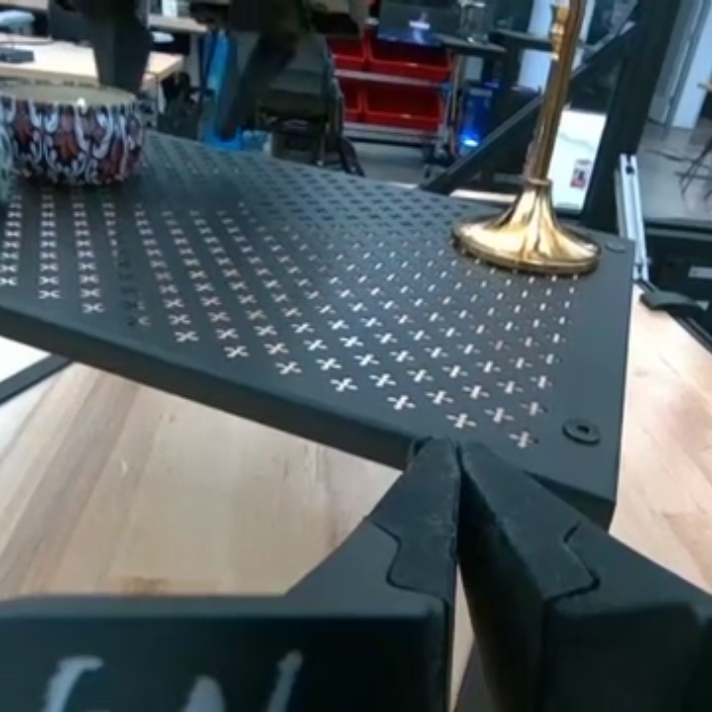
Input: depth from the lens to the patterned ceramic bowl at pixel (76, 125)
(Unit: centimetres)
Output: Seen from the camera, the patterned ceramic bowl at pixel (76, 125) lies at a depth of 25.5cm.
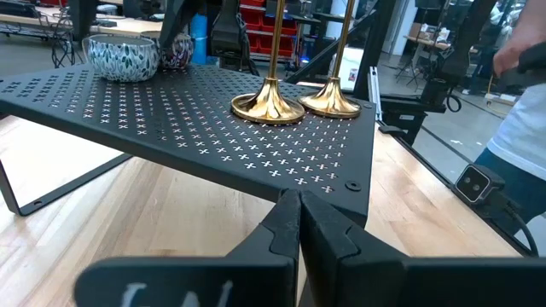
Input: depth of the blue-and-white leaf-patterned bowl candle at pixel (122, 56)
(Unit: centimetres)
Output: Seen from the camera, the blue-and-white leaf-patterned bowl candle at pixel (122, 56) lies at a depth of 25.5cm.
